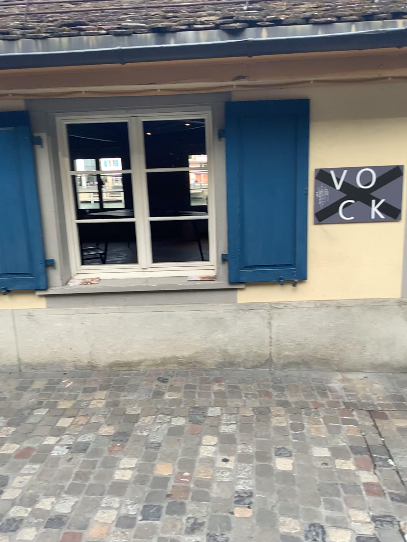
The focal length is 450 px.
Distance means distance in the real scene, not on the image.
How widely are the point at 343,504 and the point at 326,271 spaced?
5.41ft

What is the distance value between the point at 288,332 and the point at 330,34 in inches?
79.0

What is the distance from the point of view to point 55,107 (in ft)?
10.4

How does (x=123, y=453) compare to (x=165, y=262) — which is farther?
(x=165, y=262)

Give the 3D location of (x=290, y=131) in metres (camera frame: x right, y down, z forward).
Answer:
(0.60, -0.92, 3.09)

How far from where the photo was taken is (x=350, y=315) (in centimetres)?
334

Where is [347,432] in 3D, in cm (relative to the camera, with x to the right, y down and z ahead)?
(85, 97, 262)

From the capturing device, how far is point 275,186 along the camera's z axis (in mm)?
3150

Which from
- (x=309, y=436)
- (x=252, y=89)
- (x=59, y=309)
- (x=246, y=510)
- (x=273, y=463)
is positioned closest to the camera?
(x=246, y=510)

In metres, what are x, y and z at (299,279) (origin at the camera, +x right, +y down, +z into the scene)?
(0.71, 0.11, 3.29)

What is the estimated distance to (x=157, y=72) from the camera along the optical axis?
106 inches

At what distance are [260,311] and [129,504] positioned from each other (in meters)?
1.66

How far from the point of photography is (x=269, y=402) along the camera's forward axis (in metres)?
2.95

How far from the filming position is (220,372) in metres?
3.36

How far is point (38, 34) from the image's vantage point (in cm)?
268

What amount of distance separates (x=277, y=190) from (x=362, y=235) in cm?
70

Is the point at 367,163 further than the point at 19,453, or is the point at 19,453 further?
the point at 367,163

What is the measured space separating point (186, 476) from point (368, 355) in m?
1.81

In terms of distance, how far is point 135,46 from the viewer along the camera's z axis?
2.65m

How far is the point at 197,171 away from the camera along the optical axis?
3.39 metres

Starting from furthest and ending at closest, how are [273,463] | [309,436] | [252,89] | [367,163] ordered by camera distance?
[367,163] → [252,89] → [309,436] → [273,463]

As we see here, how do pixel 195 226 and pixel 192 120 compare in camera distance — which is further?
pixel 195 226

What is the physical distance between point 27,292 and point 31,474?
1.40 meters
